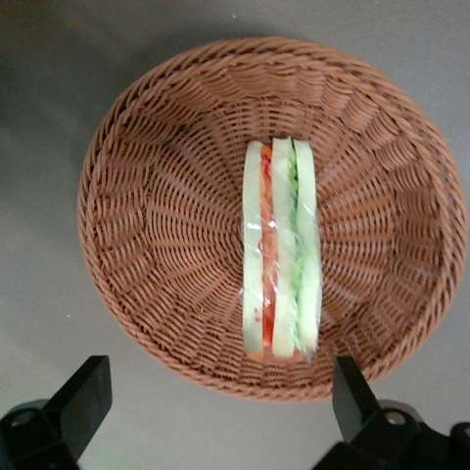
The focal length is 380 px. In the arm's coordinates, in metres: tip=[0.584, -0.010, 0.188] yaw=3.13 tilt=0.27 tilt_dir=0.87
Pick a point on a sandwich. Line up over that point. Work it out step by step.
Sandwich: pixel (277, 264)
Spot straight below the gripper: (254, 278)
Offset right in the picture ~ 0.014 m
Offset up in the picture ~ 0.006 m
Picture right, in the arm's axes = (cos(yaw), sin(yaw)) = (cos(3.13), sin(3.13)) = (-1.000, 0.012)
Picture up, in the arm's axes = (-sin(yaw), cos(yaw)) = (-0.012, -1.000)
Move = offset right * picture right + offset up * picture up = 0.014 * (-1.000, 0.012) + 0.006 * (-0.012, -1.000) = (-0.014, -0.006) m
Goal = tip + move = (0.584, -0.010) + (-0.014, -0.006) = (0.570, -0.016) m
Length of the move = sqrt((-0.014)**2 + (-0.006)**2) = 0.015 m
Lined up before the move (within 0.02 m)? 0.015 < 0.02, so yes
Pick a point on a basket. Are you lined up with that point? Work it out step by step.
Basket: pixel (164, 197)
Spot straight below the gripper: (254, 278)
Offset right in the picture ~ -0.093 m
Offset up in the picture ~ 0.025 m
Picture right, in the arm's axes = (cos(yaw), sin(yaw)) = (cos(3.13), sin(3.13)) = (-1.000, 0.012)
Picture up, in the arm's axes = (-sin(yaw), cos(yaw)) = (-0.012, -1.000)
Move = offset right * picture right + offset up * picture up = -0.093 * (-1.000, 0.012) + 0.025 * (-0.012, -1.000) = (0.093, -0.026) m
Goal = tip + move = (0.584, -0.010) + (0.093, -0.026) = (0.677, -0.036) m
Length of the move = sqrt(0.093**2 + (-0.026)**2) = 0.097 m
Lined up (within 0.02 m)? 0.097 >= 0.02, so no
